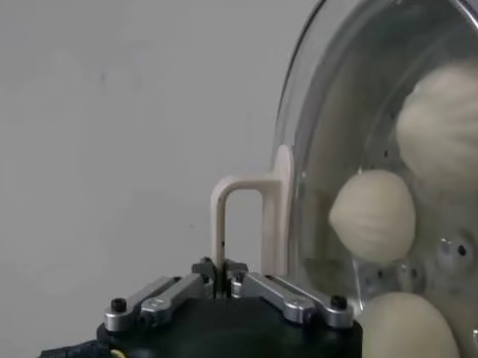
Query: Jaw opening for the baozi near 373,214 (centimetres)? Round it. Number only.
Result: 6
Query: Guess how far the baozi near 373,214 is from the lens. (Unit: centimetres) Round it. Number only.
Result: 26
